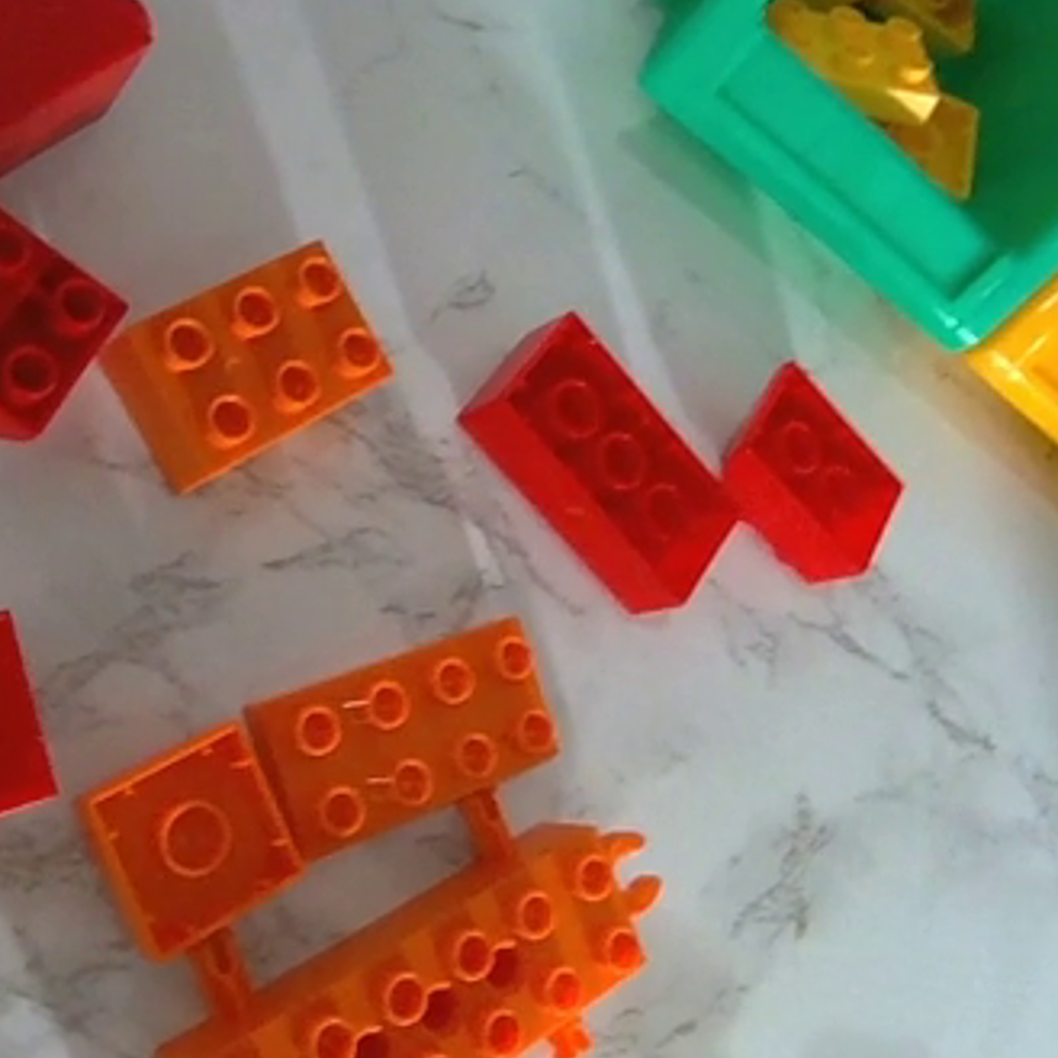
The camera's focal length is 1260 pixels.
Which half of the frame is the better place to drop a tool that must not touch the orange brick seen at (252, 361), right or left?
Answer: right
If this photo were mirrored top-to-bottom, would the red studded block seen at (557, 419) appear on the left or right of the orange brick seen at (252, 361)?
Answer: right
